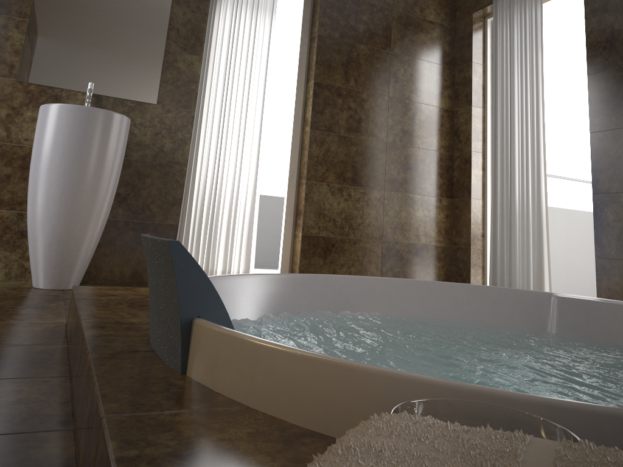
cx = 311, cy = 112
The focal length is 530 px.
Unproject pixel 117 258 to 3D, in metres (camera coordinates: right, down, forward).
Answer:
(-1.11, 0.83, 3.00)

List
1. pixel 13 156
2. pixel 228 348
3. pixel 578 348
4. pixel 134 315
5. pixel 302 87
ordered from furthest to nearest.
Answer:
pixel 302 87 > pixel 13 156 > pixel 578 348 > pixel 134 315 > pixel 228 348

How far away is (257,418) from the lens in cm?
68

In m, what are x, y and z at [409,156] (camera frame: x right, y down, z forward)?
(0.74, 0.33, 3.99)

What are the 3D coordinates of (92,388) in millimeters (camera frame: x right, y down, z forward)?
(-321, 405, 772)

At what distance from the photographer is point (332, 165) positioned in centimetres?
370

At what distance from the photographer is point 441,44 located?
14.2 ft

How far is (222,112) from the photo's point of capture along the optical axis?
3.40 metres

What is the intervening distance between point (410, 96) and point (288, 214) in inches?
52.6

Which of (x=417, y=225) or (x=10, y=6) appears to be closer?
(x=10, y=6)

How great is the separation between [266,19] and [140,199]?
1463 mm

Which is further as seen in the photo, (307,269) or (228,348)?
(307,269)

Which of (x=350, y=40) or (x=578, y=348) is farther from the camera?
(x=350, y=40)

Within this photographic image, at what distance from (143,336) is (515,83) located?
3.19 metres

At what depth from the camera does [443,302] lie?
212 centimetres

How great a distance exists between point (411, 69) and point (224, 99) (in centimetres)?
156

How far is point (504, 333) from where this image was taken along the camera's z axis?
1801 mm

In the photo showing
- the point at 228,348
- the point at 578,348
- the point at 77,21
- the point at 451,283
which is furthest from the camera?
the point at 77,21

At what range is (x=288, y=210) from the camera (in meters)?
3.60

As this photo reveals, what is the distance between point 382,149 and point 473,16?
1.36m

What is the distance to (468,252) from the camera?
3851mm

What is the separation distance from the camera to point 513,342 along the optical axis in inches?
65.8

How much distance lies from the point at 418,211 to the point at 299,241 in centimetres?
98
